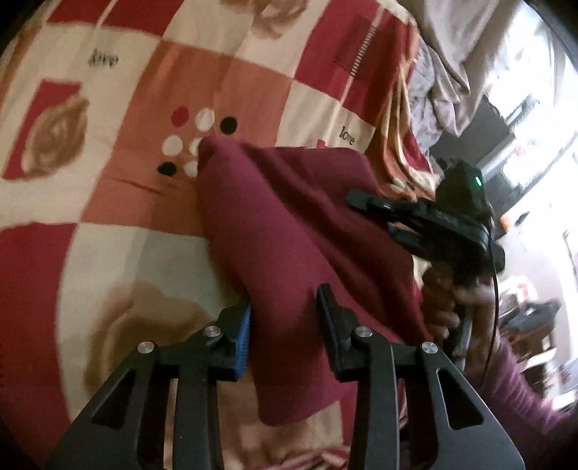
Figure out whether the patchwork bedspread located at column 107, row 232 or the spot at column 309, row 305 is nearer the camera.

the spot at column 309, row 305

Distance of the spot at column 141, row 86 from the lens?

about 8.6 inches

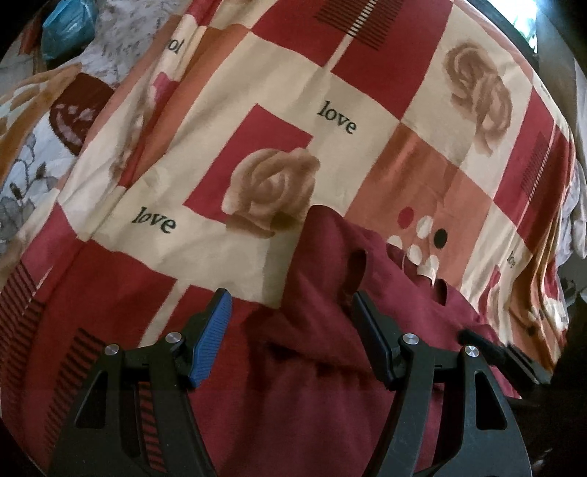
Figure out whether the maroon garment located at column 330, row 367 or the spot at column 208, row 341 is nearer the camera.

the spot at column 208, row 341

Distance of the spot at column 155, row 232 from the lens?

about 7.4 inches

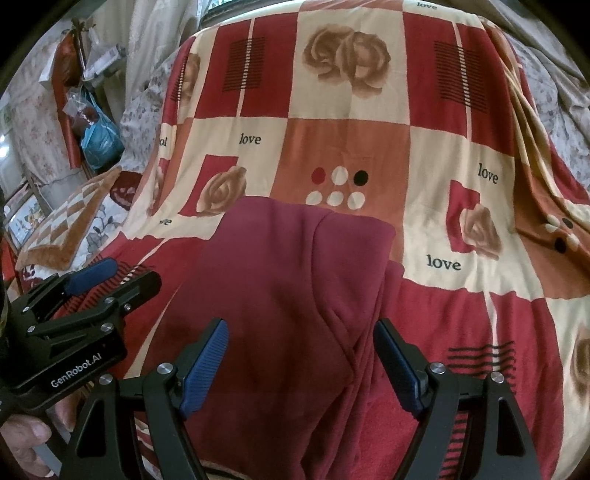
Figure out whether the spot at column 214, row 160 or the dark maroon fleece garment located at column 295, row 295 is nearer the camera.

the dark maroon fleece garment located at column 295, row 295

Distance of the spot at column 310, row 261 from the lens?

about 7.2 inches

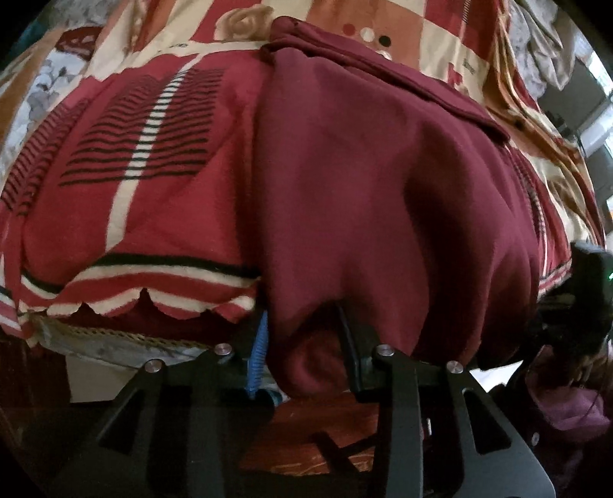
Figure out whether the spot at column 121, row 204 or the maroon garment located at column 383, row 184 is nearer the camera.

the spot at column 121, row 204

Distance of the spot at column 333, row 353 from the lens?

about 4.6 inches

